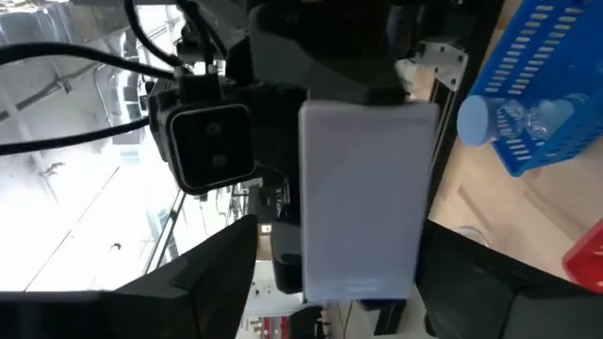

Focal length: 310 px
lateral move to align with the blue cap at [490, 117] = Right: 0.14 m
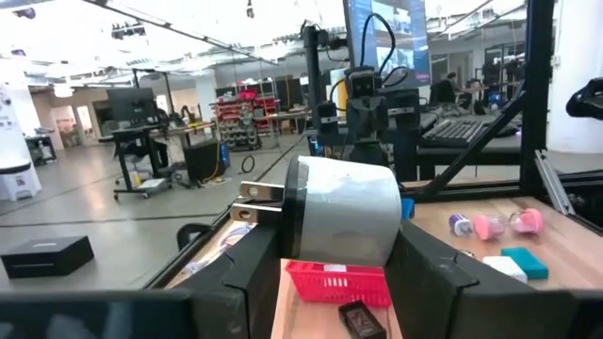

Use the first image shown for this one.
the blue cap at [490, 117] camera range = 0.25 m
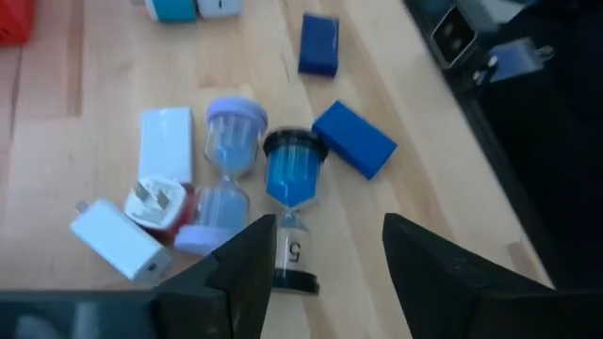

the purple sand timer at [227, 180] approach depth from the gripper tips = 0.09 m
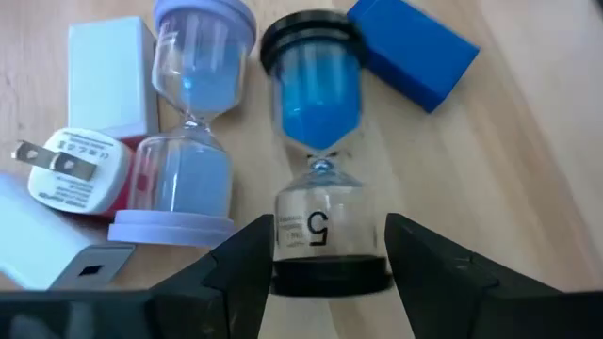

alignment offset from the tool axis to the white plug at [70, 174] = Left: 0.09 m; up: 0.02 m
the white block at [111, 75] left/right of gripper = Left
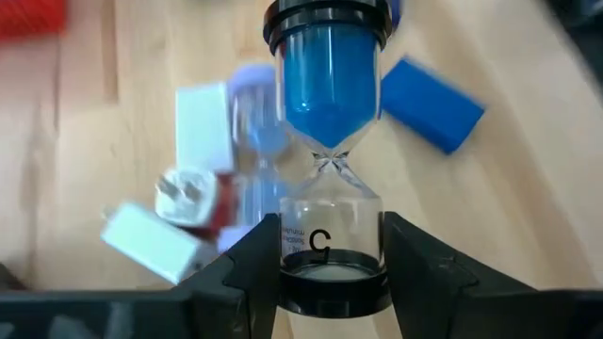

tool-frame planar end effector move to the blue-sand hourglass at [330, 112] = Left: 0.00 m; up: 0.04 m
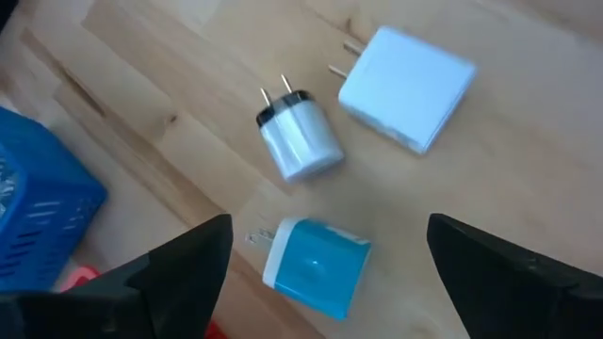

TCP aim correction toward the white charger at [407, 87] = Right: 0.03 m; up: 0.05 m
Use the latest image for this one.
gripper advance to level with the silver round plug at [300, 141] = 0.03 m
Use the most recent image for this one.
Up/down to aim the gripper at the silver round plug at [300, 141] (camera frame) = Up
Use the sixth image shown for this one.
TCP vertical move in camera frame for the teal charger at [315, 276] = Down
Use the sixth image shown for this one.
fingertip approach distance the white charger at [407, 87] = 0.03 m
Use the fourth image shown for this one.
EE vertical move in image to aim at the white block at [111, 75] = Up
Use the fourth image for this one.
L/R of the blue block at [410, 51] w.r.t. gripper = Right
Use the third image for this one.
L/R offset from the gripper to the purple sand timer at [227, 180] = Left: 0.06 m
